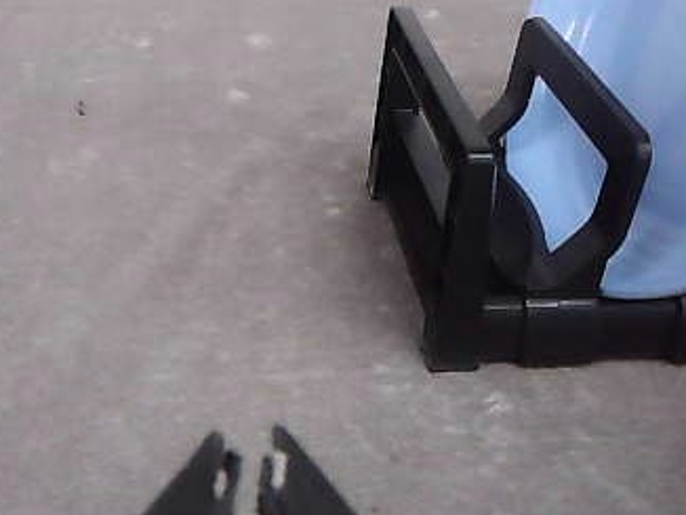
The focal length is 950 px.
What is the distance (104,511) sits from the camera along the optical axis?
255mm

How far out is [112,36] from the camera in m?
0.532

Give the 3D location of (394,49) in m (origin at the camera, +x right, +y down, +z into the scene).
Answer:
(0.020, -0.081, 0.372)

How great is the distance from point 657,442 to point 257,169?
200mm

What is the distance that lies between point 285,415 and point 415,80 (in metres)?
0.125

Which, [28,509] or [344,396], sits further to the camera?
[344,396]

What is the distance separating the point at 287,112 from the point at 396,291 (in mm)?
150

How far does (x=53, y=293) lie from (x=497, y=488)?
0.164 meters

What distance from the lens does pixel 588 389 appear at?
316 mm

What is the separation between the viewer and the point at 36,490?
0.259 meters

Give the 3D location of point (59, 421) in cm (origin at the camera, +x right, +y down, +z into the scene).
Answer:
(-8.4, 4.9, 28.1)

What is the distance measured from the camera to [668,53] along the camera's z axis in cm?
36.3

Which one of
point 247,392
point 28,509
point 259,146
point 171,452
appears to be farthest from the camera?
point 259,146

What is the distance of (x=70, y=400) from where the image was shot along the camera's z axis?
0.289 m

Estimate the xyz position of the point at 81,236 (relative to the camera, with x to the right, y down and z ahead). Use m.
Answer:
(-0.102, -0.008, 0.363)

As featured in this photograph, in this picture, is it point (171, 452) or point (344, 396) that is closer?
point (171, 452)

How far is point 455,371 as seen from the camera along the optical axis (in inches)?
12.52

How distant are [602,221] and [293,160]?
6.28 inches

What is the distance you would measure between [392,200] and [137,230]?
4.12 inches

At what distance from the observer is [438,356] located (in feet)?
1.032

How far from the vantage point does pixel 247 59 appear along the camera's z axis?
0.518m

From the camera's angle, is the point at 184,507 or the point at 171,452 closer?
the point at 184,507

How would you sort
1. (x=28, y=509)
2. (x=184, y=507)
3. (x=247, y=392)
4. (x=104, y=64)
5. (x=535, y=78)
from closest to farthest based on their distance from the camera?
(x=184, y=507), (x=28, y=509), (x=247, y=392), (x=535, y=78), (x=104, y=64)
